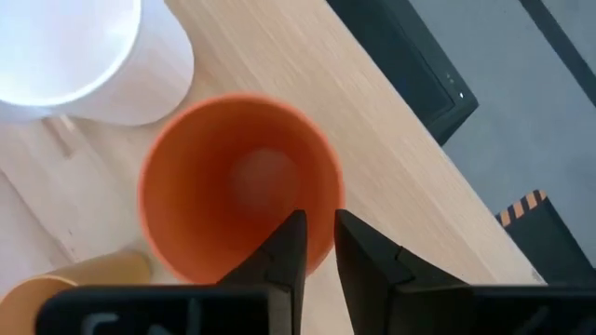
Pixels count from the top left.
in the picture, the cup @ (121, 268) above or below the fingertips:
Below.
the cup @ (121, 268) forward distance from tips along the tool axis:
16.3 cm.
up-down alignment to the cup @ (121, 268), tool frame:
Down 15.2 cm.
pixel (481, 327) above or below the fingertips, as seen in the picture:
Below.
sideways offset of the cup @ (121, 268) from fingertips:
Left 19.4 cm.
